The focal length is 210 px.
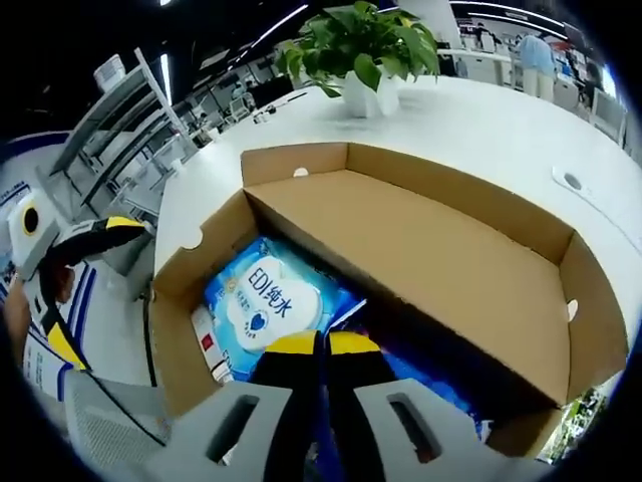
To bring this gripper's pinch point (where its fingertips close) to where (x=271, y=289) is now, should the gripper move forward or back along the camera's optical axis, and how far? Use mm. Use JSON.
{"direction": "forward", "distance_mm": 43}

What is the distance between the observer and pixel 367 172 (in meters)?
0.259

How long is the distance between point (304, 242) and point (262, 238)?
0.293 ft

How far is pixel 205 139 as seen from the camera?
161.39 inches

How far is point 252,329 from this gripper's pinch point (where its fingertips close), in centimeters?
7.5

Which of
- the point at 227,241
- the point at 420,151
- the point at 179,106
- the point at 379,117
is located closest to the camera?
the point at 227,241

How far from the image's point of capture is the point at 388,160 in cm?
22.9

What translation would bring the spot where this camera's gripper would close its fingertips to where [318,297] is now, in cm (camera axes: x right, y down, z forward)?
(-1.4, -1.5, 1.2)

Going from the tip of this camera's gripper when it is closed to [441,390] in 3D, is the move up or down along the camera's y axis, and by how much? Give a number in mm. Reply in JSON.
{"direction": "down", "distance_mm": 24}

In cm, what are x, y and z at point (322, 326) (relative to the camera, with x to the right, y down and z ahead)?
(0.0, 5.4, 12.1)

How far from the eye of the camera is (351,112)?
19.31 inches

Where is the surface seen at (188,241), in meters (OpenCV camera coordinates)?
(-0.280, 0.008, 0.381)

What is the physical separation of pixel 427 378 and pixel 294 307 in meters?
0.100

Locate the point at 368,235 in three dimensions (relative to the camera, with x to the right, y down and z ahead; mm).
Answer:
(28, -1, 126)

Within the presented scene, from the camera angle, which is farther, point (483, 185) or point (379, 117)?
point (379, 117)

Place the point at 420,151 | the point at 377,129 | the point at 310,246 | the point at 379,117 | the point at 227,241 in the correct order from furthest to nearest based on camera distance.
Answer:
the point at 379,117
the point at 377,129
the point at 420,151
the point at 227,241
the point at 310,246

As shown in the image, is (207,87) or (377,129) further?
(207,87)

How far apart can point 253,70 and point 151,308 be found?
6606mm

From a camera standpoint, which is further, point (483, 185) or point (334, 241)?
point (483, 185)

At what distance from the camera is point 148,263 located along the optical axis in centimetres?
123.4

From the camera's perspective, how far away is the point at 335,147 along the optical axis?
263mm

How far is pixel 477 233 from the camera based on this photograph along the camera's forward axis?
141mm

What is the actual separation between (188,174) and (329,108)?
71.1 centimetres

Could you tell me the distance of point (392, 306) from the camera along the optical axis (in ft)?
0.306

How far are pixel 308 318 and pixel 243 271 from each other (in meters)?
0.098

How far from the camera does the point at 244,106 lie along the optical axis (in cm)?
393.7

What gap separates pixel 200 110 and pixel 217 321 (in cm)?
640.7
